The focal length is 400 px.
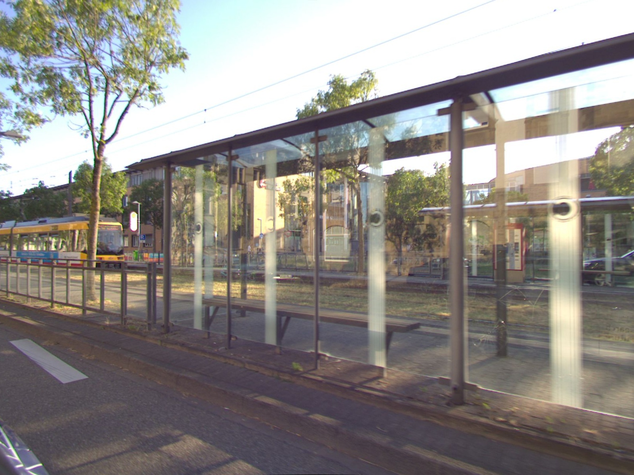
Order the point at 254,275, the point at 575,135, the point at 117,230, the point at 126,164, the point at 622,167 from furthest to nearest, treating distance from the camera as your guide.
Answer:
the point at 117,230 → the point at 622,167 → the point at 254,275 → the point at 126,164 → the point at 575,135

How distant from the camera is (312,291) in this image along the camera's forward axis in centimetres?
1326

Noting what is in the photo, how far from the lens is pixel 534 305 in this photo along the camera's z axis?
9.95m

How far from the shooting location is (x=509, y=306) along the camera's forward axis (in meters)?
9.80

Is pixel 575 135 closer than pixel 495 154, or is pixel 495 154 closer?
pixel 575 135

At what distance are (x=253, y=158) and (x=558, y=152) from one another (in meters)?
4.86

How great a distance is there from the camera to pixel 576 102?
262cm

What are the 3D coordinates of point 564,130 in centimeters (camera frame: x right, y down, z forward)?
(164, -69, 263)

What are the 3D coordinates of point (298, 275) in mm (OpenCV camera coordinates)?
(-765, 1563, 16546)

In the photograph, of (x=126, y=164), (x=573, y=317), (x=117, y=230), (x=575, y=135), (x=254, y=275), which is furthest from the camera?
(x=117, y=230)

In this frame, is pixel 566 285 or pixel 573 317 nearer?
pixel 566 285

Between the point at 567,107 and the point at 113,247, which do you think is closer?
the point at 567,107

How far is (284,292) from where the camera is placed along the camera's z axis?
13118 mm

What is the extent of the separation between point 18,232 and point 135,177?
38453 millimetres

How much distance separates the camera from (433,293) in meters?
12.4

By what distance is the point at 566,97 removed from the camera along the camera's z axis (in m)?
2.65

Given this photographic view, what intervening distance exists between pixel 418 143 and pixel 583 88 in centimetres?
225

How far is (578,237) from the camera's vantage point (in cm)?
259

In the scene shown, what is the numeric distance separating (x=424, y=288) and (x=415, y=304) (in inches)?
100

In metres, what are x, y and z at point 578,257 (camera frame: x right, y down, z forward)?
(1.71, 0.13, 2.59)

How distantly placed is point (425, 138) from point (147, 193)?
158 feet

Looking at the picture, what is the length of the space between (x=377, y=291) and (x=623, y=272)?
23.7ft

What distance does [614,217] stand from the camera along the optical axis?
12.3 m
